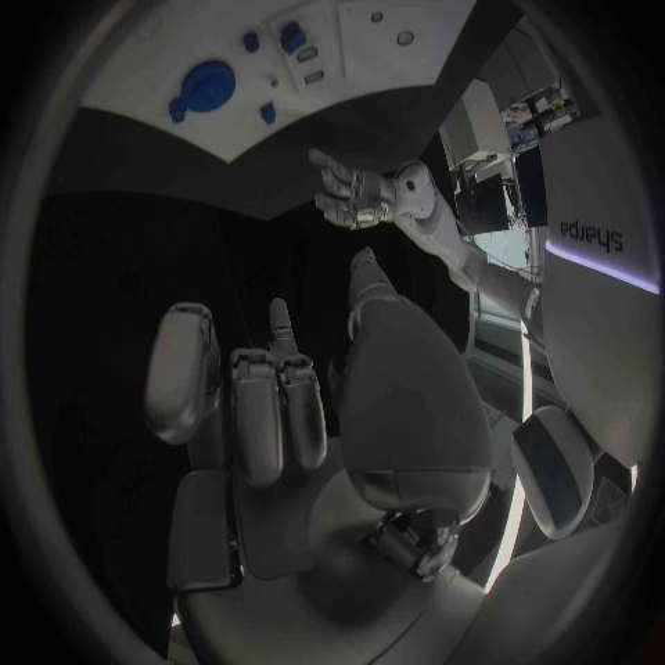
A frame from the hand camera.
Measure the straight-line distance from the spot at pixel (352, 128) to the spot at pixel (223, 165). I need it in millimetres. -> It comes to 260 millimetres.
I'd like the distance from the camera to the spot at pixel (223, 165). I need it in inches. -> Somewhere near 10.4 inches.
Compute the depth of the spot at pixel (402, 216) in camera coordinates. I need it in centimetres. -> Looks like 35.9 centimetres.
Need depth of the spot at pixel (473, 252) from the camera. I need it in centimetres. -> Maybe 43.2 centimetres.
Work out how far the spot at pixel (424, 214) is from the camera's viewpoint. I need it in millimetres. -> Roughly 332 millimetres.
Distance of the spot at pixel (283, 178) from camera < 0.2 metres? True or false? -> false
